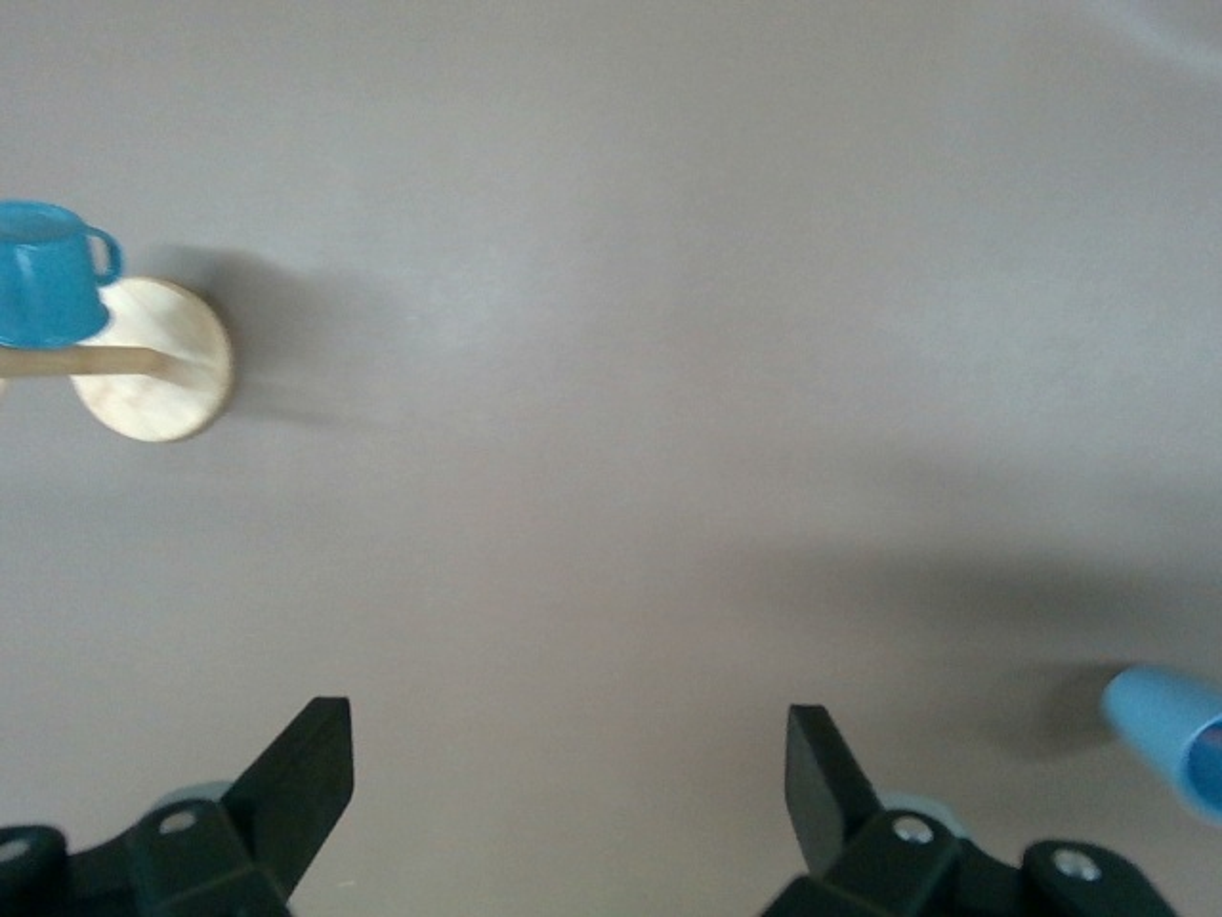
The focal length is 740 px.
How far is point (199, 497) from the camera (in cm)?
61.2
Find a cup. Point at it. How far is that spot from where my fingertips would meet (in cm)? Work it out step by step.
Where the fingertips would meet: pixel (570, 746), depth ≈ 16.4 cm
Cup: pixel (52, 306), depth ≈ 45.6 cm
Forward = object depth − fingertip depth = 45.6 − 16.4 = 29.2 cm
Right of the fingertips ≈ -34.1 cm
Down from the fingertips ≈ -16.2 cm
Total distance = √(forward² + right² + down²) = √(29.2² + (-34.1)² + (-16.2)²) = 47.7 cm
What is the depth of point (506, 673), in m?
0.62
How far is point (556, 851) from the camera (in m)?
0.64
